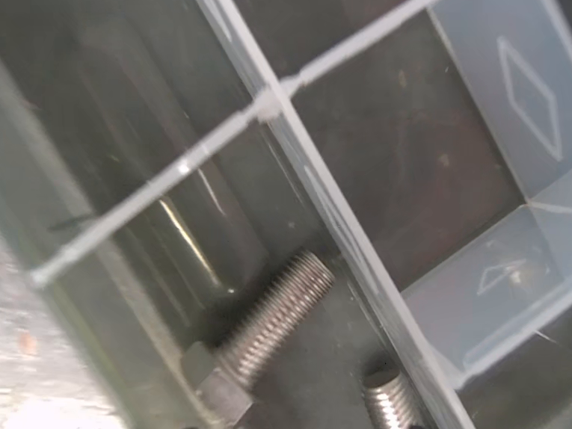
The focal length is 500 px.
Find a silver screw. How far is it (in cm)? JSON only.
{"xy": [250, 349], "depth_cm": 14.4}
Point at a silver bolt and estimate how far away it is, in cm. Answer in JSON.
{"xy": [389, 395], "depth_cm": 15.4}
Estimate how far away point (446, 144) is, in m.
0.169
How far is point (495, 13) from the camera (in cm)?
13.2
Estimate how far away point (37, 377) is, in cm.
15.5
